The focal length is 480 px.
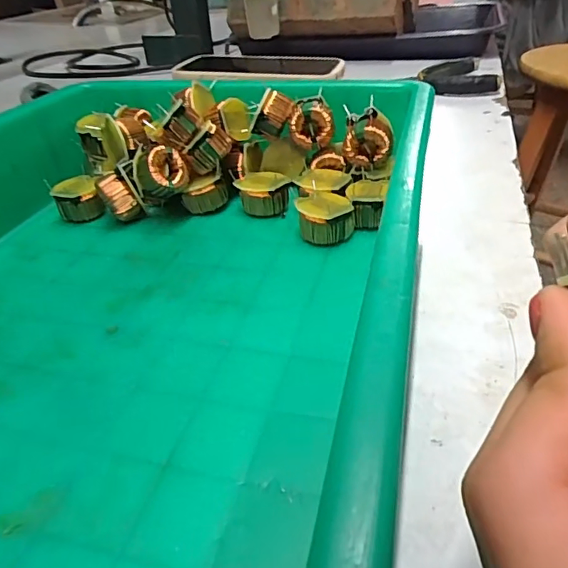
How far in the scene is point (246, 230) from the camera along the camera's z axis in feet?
0.903

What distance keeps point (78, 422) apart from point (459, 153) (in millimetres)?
318

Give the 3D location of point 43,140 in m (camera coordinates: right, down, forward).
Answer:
(-0.155, -0.092, 0.309)

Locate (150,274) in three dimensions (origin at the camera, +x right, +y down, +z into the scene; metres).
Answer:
(-0.067, -0.005, 0.241)

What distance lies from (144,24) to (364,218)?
47.55 inches

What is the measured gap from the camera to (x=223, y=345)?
195 millimetres

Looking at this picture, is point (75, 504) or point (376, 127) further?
point (376, 127)

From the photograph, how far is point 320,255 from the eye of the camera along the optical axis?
246 millimetres

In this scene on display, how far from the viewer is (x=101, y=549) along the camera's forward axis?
0.431ft

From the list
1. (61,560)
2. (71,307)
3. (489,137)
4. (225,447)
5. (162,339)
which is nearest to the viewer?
(61,560)

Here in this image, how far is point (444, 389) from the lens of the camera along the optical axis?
17.1 centimetres

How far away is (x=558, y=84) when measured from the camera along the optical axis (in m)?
0.671

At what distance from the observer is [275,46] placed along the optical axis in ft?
2.101

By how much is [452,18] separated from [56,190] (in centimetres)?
72.8

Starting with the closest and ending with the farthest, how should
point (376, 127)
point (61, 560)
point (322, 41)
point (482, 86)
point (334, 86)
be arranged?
point (61, 560), point (376, 127), point (334, 86), point (482, 86), point (322, 41)

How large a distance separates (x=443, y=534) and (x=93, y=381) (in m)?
0.131

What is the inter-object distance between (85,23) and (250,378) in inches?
50.65

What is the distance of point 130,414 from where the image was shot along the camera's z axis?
0.169 meters

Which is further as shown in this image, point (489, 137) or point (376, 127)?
point (489, 137)

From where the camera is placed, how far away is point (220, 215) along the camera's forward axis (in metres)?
0.290

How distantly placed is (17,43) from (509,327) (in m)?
1.309

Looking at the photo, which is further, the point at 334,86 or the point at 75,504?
the point at 334,86

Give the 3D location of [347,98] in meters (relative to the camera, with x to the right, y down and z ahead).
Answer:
(0.039, -0.112, 0.292)
